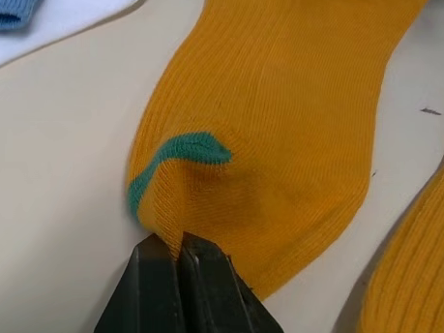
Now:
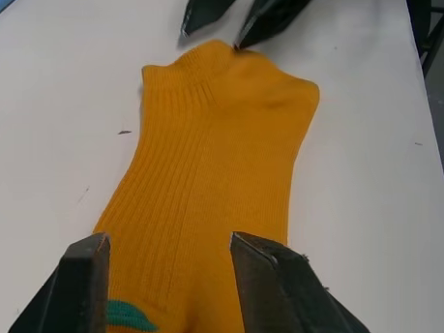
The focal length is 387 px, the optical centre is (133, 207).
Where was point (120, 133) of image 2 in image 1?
[421, 107]
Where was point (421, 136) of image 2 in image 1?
out of view
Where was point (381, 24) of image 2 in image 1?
out of view
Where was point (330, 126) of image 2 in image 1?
out of view
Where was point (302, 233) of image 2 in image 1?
out of view
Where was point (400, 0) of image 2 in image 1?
out of view
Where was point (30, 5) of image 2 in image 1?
out of view
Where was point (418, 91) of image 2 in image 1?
out of view
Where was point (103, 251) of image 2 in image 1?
on the gripper
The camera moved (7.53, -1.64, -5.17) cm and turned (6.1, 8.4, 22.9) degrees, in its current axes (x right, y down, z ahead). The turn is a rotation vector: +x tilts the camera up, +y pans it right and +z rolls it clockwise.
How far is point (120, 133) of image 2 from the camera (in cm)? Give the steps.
Match in image 1: (421, 107)
Lens distortion: too large to triangulate
Depth: about 21.6 cm
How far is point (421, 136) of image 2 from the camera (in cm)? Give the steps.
Match in image 1: out of view, so can't triangulate
Depth: about 20.3 cm
